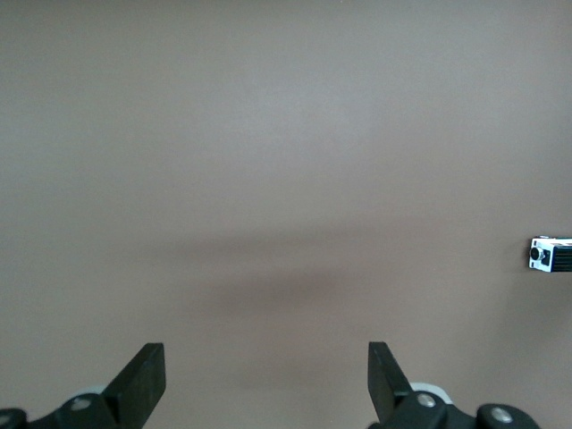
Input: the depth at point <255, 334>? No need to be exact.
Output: Depth: 59 cm.
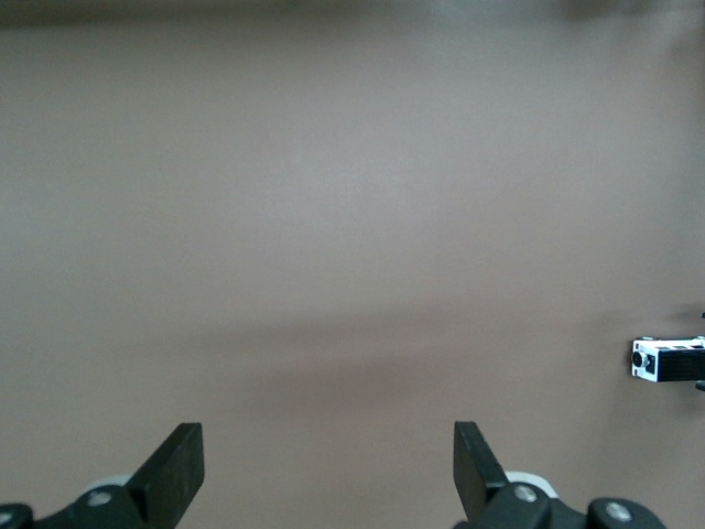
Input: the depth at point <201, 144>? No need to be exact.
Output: Depth: 55 cm.
